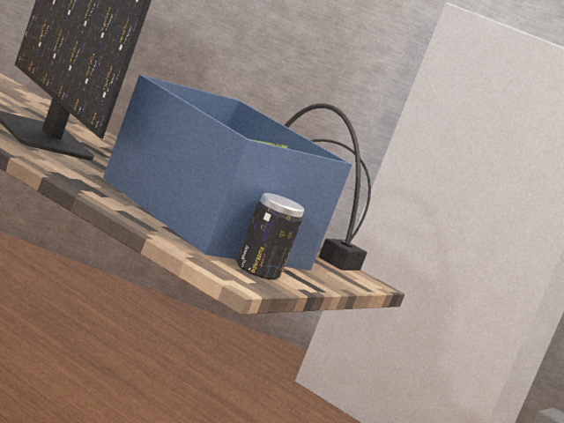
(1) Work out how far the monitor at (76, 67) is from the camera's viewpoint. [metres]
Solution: About 2.62 m
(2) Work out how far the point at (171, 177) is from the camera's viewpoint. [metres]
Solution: About 2.39 m
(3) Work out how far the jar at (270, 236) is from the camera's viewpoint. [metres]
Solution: About 2.25 m
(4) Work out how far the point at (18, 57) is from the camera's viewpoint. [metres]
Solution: About 2.89 m
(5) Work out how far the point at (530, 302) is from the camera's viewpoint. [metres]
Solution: About 4.00 m
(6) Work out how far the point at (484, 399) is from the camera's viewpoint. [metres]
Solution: About 4.08 m
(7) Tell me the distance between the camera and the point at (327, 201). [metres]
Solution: About 2.41 m
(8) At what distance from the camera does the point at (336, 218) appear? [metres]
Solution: About 4.79 m
